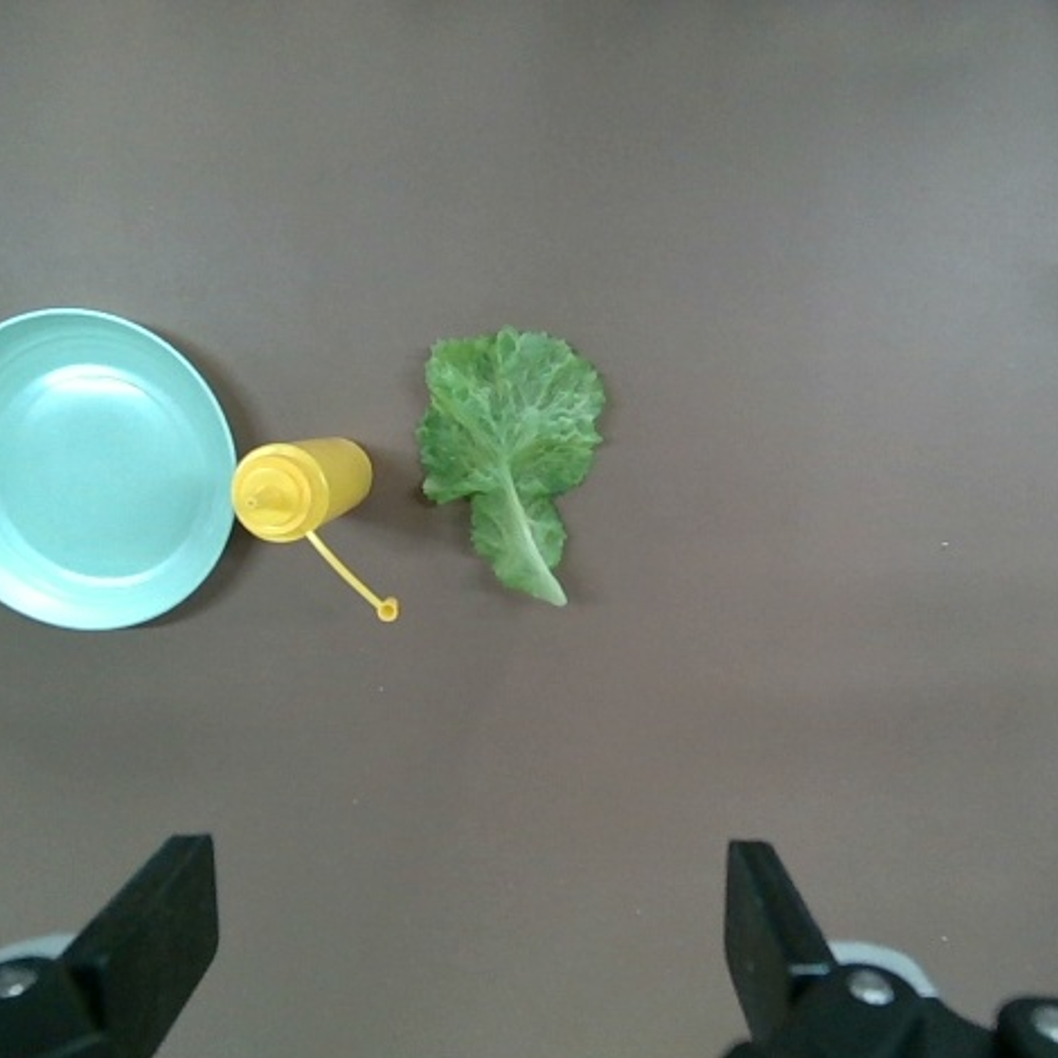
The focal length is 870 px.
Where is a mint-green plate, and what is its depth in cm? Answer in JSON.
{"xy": [77, 451], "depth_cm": 55.3}
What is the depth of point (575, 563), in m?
0.565
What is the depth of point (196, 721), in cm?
58.6
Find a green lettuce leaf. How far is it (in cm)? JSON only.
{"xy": [509, 437], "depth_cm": 53.2}
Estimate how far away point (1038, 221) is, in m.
0.525
